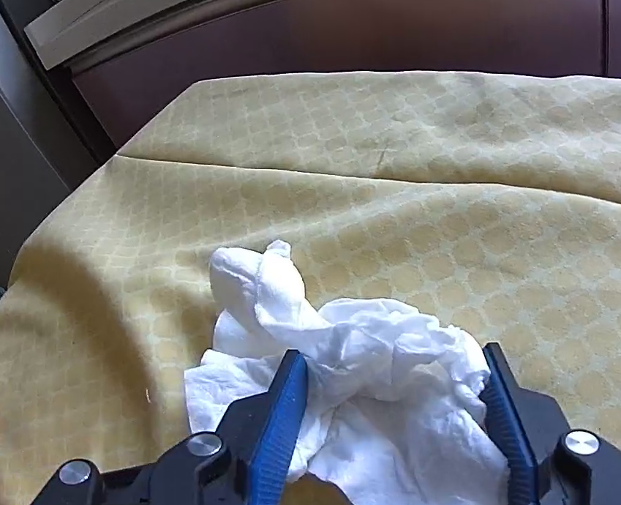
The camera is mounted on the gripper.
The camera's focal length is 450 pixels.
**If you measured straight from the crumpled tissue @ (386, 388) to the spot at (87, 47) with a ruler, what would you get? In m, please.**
0.648

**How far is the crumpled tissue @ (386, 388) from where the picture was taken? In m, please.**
0.110

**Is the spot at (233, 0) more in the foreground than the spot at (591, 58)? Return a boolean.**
False

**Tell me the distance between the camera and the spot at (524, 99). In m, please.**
0.179

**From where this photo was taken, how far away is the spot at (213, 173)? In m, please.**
0.238

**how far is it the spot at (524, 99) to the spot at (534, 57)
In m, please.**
0.274

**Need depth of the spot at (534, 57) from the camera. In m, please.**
0.384

